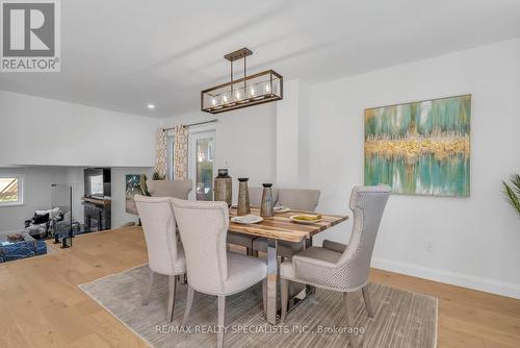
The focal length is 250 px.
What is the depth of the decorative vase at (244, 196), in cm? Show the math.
Endpoints: (244, 177), (243, 215)
True span ≈ 36.9 cm
Span in the image = √((244 - 243)² + (215 - 177)²) = 38 px
Depth = focal length · true span / span in the image = 250 · 36.9 / 38 = 242.8 cm
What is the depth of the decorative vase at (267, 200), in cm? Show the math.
Endpoints: (268, 183), (266, 217)
True span ≈ 31.9 cm
Span in the image = √((268 - 266)² + (217 - 183)²) = 34 px
Depth = focal length · true span / span in the image = 250 · 31.9 / 34 = 234.6 cm
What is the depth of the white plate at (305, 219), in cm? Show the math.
Endpoints: (289, 218), (322, 219)
True span ≈ 27.2 cm
Span in the image = √((322 - 289)² + (219 - 218)²) = 33 px
Depth = focal length · true span / span in the image = 250 · 27.2 / 33 = 206.1 cm
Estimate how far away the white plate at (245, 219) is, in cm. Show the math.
Endpoints: (230, 221), (263, 218)
True span ≈ 27.5 cm
Span in the image = √((263 - 230)² + (221 - 218)²) = 33 px
Depth = focal length · true span / span in the image = 250 · 27.5 / 33 = 208.3 cm
